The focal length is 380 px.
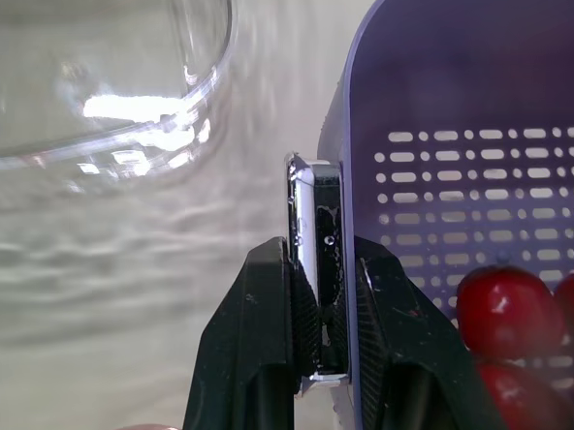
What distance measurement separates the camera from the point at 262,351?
0.194ft

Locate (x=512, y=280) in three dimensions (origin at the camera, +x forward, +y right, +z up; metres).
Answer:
(0.119, 0.070, -0.020)

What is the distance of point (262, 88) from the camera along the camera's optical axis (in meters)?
0.182

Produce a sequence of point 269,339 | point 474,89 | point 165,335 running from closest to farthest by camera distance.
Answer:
point 269,339, point 474,89, point 165,335

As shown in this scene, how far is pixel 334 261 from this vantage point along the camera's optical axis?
0.254 feet

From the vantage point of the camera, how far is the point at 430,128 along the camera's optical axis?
132 mm

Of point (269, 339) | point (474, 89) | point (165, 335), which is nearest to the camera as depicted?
point (269, 339)

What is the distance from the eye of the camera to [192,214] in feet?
0.547

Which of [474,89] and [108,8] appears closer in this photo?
[474,89]

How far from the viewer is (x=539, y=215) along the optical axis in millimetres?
136

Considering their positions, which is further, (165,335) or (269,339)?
(165,335)

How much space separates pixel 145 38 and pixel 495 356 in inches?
7.83

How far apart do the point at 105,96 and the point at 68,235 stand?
67 millimetres

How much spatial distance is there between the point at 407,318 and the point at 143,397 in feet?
0.421

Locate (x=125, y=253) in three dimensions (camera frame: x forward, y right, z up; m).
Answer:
(0.162, -0.069, -0.017)

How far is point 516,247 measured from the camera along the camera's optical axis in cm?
13.4

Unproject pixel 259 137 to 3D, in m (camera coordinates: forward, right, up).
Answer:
(0.177, -0.013, 0.036)

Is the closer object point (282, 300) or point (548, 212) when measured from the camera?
point (282, 300)

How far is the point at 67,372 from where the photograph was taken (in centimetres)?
14.9

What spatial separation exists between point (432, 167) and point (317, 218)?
0.073 metres

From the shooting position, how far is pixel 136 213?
165 millimetres

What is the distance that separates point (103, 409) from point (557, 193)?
189 mm
